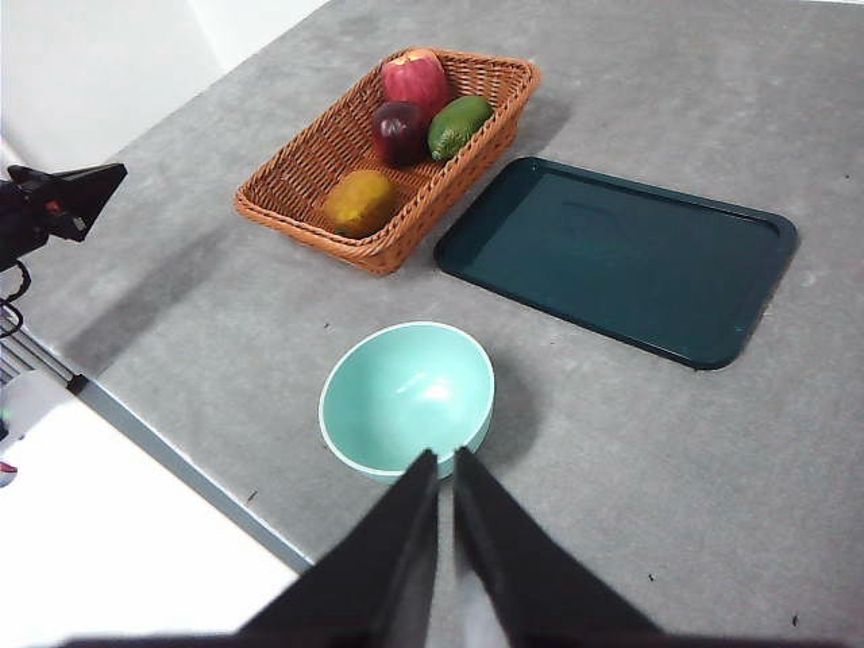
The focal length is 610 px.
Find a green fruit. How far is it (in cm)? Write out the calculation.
Position in the image: (459, 124)
Endpoints: (430, 152), (482, 95)
Size in the image = √((482 − 430)² + (152 − 95)²) = 77 px
Real size ≈ 7.8 cm
Distance = focal length × real size / size in the image = 610 × 7.8 / 77 = 61.8 cm
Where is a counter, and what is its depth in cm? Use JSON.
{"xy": [650, 446], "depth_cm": 40.0}
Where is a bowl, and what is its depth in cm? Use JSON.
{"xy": [407, 397], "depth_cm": 45.5}
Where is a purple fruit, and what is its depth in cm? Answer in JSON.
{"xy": [398, 132], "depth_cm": 59.7}
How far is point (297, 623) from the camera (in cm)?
6.8
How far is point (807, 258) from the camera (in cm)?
46.7
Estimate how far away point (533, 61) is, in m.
0.730
